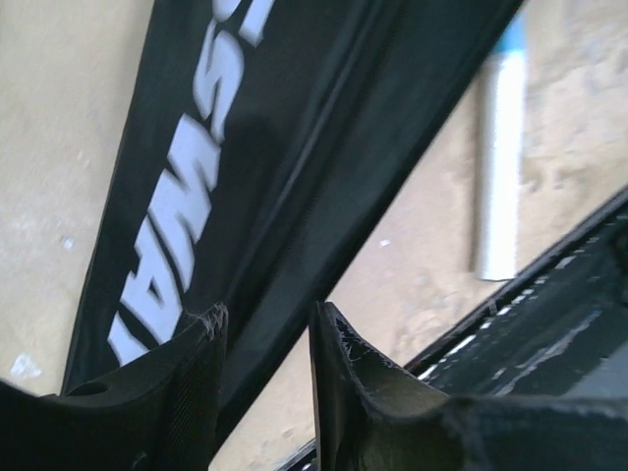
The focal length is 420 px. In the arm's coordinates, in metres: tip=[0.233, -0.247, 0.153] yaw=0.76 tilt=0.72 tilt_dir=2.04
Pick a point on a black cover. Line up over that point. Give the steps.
Black cover: pixel (240, 260)
Where the gripper would land: (237, 249)
Error right in the image ≈ 0.002 m
Error up in the image ≈ -0.008 m
Image right, in the arm's axes = (cos(yaw), sin(yaw)) = (cos(0.76), sin(0.76)) = (0.725, 0.689)
Image up, in the arm's axes = (-sin(yaw), cos(yaw)) = (-0.689, 0.725)
Move = error right · image right + error up · image up = 0.002 · (0.725, 0.689) + (-0.008) · (-0.689, 0.725) = (0.007, -0.004) m
Goal = tip + move = (0.233, -0.247) + (0.007, -0.004) = (0.240, -0.251) m
Length of the move = √(0.007² + (-0.004)²) = 0.008 m
Lined up to begin with (within 0.02 m)? 0.008 < 0.02, so yes
